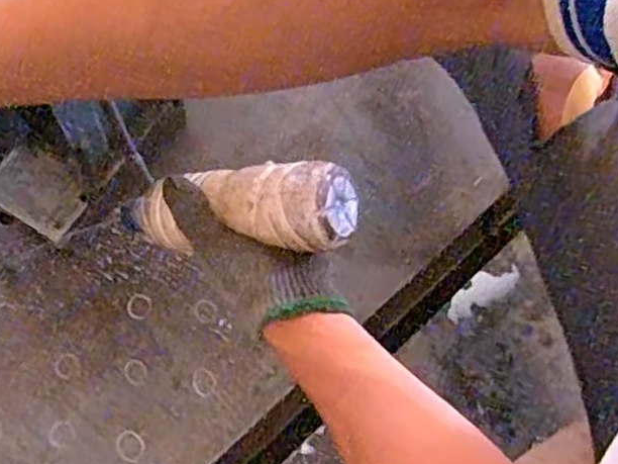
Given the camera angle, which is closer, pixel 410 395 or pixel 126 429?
pixel 410 395

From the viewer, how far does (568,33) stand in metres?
0.23

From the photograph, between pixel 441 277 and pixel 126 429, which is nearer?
pixel 126 429

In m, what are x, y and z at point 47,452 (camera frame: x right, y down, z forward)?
(-0.266, 0.224, 0.656)

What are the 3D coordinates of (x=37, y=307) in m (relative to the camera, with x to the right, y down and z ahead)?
(-0.302, 0.085, 0.712)

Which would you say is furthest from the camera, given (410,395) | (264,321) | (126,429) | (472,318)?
(472,318)

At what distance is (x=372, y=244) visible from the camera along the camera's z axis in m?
0.79

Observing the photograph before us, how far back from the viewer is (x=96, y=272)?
0.73m

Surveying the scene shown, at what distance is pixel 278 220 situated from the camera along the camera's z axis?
1.518 feet

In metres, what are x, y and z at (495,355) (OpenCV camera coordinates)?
(0.194, 0.130, 0.729)

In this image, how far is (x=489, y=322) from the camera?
2.442ft

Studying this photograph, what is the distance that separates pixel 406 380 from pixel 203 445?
0.33 metres

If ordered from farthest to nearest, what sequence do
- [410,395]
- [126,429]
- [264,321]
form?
[126,429] → [264,321] → [410,395]

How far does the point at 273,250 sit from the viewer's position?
47.8cm

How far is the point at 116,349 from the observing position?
2.296 ft

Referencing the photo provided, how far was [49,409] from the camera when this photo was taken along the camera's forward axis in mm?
674

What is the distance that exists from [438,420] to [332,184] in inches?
6.51

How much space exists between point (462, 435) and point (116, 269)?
468 mm

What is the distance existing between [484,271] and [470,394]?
0.14 m

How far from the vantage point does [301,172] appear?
462 mm

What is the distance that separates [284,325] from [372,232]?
36.4cm

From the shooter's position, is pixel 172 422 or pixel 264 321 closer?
pixel 264 321

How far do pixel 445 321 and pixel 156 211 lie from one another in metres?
0.36
